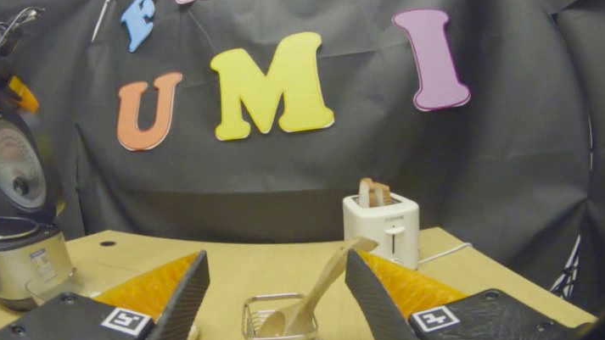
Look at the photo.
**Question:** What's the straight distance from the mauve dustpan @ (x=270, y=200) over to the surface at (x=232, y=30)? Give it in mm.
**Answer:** I can't tell, because I don't see any mauve dustpan.

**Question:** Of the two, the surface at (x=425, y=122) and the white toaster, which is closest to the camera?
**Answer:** The white toaster is the nearer one.

